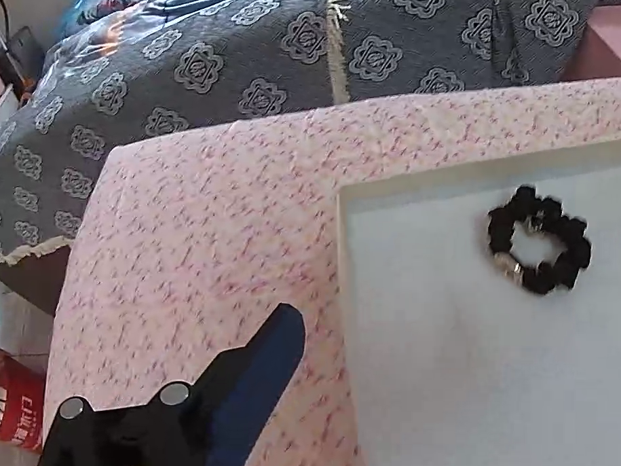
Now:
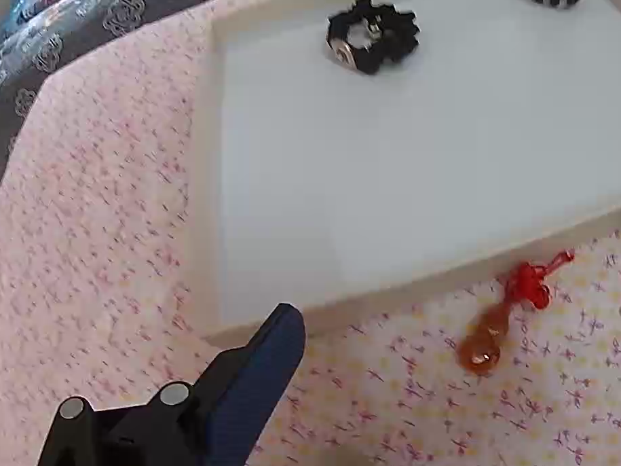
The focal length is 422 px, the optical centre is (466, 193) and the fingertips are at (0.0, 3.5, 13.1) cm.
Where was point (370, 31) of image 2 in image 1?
[533, 232]
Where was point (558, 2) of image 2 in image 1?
out of view
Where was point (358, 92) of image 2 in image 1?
[521, 314]
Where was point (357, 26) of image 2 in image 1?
[520, 226]
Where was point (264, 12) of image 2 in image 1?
[403, 182]
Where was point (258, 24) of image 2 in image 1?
[394, 191]
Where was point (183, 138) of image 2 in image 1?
[312, 333]
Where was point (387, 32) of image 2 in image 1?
[555, 242]
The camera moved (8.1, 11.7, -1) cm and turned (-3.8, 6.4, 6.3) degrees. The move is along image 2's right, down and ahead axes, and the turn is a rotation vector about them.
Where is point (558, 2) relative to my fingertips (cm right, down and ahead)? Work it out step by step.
Match in image 1: out of view, so can't triangulate
Estimated depth ≈ 30.7 cm
Right of the camera ≈ 7.4 cm
Down from the camera ≈ -15.3 cm
From the fingertips = (right, down, depth) − fingertips = (7.4, -15.3, 30.7) − (0.0, 3.5, 13.1) = (7.4, -18.8, 17.6) cm
Between the fingers? no
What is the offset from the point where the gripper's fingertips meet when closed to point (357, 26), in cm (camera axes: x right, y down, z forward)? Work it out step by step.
Match in image 1: (520, 226)
Lens distortion: too large to triangulate
Estimated depth ≈ 27.8 cm
Right of the camera ≈ -7.8 cm
Down from the camera ≈ -11.9 cm
From the fingertips = (right, down, depth) − fingertips = (-7.8, -11.9, 27.8) − (0.0, 3.5, 13.1) = (-7.8, -15.4, 14.7) cm
Between the fingers? no
